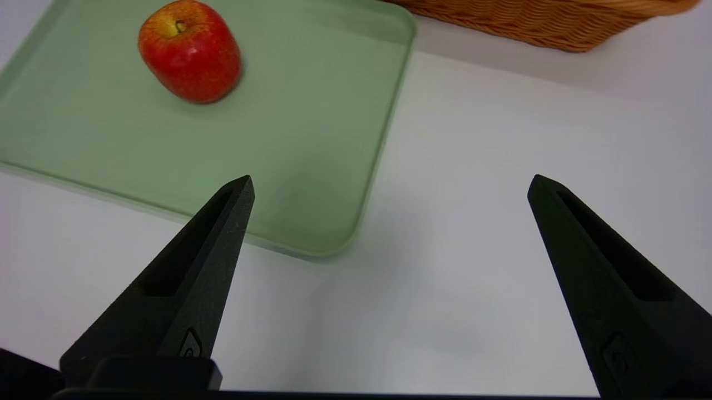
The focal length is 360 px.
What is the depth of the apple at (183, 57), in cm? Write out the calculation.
True size: about 7.1 cm
Opposite edges: (156, 76), (228, 28)
Size in the image = sqrt((228 - 156)^2 + (76 - 28)^2) = 87 px
Depth = focal length * true size / size in the image = 360 * 7.1 / 87 = 29.4 cm
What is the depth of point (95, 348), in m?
0.060
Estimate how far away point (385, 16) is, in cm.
36.9
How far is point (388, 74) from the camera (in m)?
0.348
